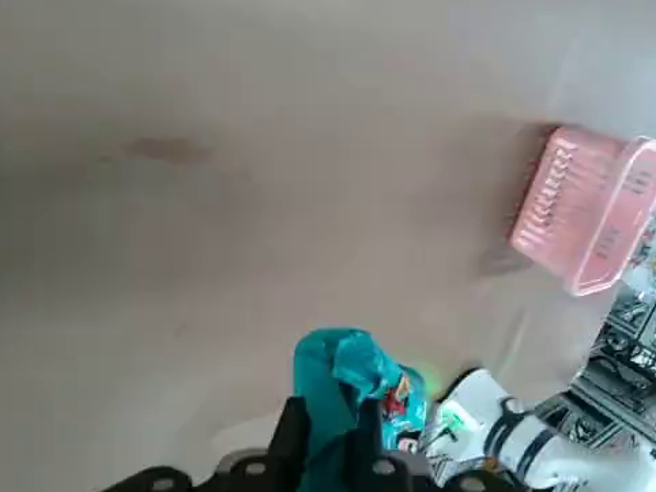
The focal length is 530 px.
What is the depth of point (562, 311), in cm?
130.2
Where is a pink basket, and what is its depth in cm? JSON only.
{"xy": [598, 186], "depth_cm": 82.4}
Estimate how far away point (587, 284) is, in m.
0.920
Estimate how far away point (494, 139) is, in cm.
79.3
